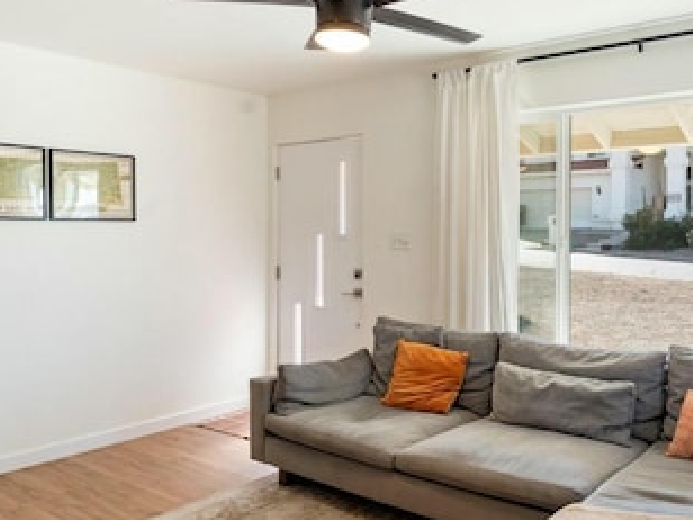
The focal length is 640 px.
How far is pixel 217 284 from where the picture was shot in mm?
5337

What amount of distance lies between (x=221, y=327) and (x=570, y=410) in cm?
315

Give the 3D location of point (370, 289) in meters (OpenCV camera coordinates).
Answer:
(0.21, 0.21, 4.86)

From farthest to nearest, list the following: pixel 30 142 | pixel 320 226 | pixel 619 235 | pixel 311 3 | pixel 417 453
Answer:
pixel 320 226
pixel 30 142
pixel 619 235
pixel 417 453
pixel 311 3

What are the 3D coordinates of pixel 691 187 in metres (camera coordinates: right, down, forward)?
(1.95, -0.41, 3.33)

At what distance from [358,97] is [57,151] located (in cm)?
204

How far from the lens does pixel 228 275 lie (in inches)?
213

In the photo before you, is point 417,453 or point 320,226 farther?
point 320,226

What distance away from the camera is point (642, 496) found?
2.26 meters

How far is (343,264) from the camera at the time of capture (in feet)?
16.6

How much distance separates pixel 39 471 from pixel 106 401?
1.95 ft

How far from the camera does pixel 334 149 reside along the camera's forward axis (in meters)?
5.07

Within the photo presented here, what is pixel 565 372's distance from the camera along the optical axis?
319 cm

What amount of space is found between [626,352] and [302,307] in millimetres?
2883

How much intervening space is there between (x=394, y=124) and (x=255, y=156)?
141cm

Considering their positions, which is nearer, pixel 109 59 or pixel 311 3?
pixel 311 3

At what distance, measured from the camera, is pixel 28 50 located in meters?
4.27

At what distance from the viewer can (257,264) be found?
5.60 m

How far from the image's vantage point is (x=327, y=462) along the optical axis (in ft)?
11.0

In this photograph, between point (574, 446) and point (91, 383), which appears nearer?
point (574, 446)

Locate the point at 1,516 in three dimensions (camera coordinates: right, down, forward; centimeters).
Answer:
(-168, 127, 359)

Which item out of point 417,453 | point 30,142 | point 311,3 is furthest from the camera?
point 30,142

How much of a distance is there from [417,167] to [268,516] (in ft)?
7.96
